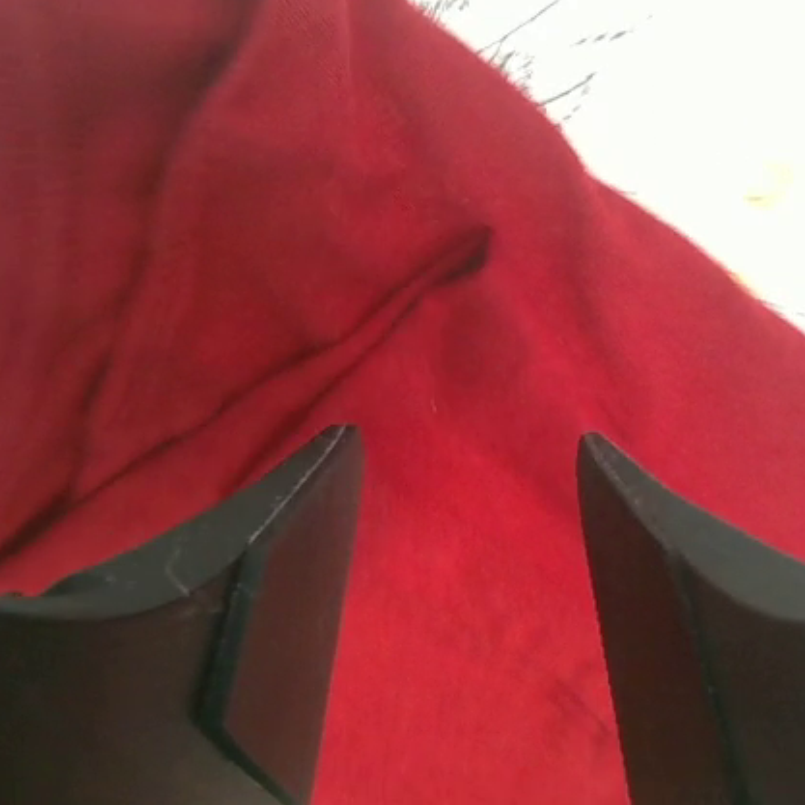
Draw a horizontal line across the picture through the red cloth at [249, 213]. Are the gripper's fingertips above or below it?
below
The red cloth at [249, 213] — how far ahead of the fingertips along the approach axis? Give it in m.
0.035
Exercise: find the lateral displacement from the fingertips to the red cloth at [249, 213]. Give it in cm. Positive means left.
+4.2
